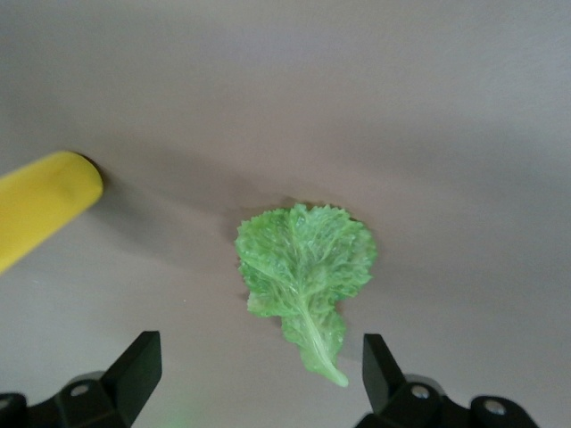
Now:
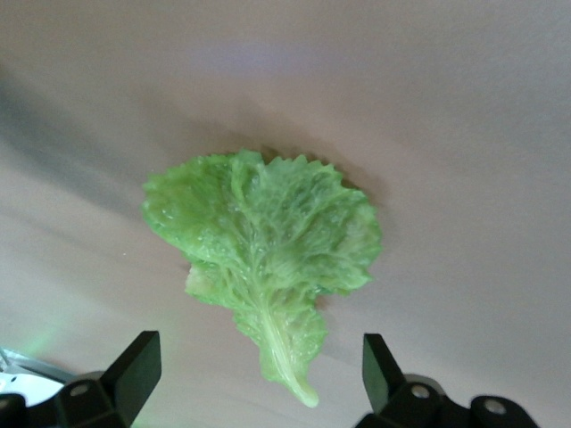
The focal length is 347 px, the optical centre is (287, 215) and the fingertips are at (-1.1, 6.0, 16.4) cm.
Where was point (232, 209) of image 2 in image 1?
[285, 242]
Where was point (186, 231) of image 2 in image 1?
[260, 256]
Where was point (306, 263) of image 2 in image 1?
[333, 271]
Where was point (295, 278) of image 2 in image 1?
[328, 282]
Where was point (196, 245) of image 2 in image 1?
[266, 265]
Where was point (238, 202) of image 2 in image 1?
[292, 236]
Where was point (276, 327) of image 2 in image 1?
[314, 325]
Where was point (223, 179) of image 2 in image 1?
[278, 225]
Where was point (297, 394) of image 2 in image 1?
[334, 376]
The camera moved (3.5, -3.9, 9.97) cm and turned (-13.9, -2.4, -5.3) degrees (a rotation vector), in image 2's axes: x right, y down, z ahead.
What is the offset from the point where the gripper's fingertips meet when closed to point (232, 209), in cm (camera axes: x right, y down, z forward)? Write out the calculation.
Match in image 1: (285, 242)
Lens distortion: small
Without the rotation = (285, 242) rotated by (13.9, 2.4, 5.3) degrees = (301, 158)
Disparity in x = 301 - 232 = 69 px
Pixels from centre = 301 - 287 = 14 px
Depth = (focal length · move right - pixels from centre · move ahead) / disparity = (347 · 3.5 - 14 · 9.97) / 69 = (1214.5 - 139.58) / 69 = 1074.92 / 69 = 15.6 cm
Right of the camera = (x - centre x) · depth / focal length = (232 - 287) · 15.6 / 347 = -2.5 cm
Down from the camera = (y - centre y) · depth / focal length = (209 - 215) · 15.6 / 347 = -0.3 cm
From the fingertips = (right, down, depth) - fingertips = (-2.5, -0.3, 15.6) - (-1.1, 6.0, 16.4) = (-1.4, -6.3, -0.8) cm
If I closed now, would that point be between the fingertips? no
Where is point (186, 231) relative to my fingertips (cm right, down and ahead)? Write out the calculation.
Match in image 1: (260, 256)
Lens distortion: small
Without the rotation = (260, 256) rotated by (13.9, 2.4, 5.3) degrees = (275, 170)
Disparity in x = 275 - 186 = 89 px
Pixels from centre = 275 - 287 = -12 px
Depth = (focal length · move right - pixels from centre · move ahead) / disparity = (347 · 3.5 - (-12) · 9.97) / 89 = (1214.5 - (-119.64)) / 89 = 1334.14 / 89 = 15.0 cm
Right of the camera = (x - centre x) · depth / focal length = (186 - 287) · 15.0 / 347 = -4.4 cm
Down from the camera = (y - centre y) · depth / focal length = (231 - 215) · 15.0 / 347 = 0.7 cm
From the fingertips = (right, down, depth) - fingertips = (-4.4, 0.7, 15.0) - (-1.1, 6.0, 16.4) = (-3.3, -5.3, -1.4) cm
If I closed now, would that point be between the fingertips? no
